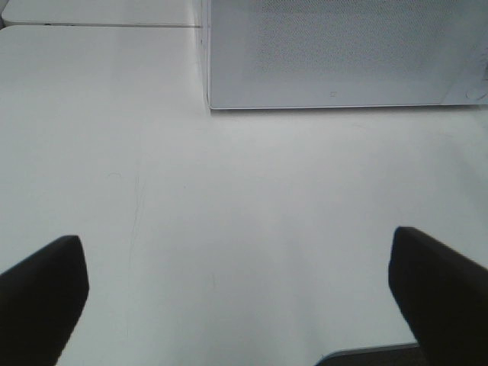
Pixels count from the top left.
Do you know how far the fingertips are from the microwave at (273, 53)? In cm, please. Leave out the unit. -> 40
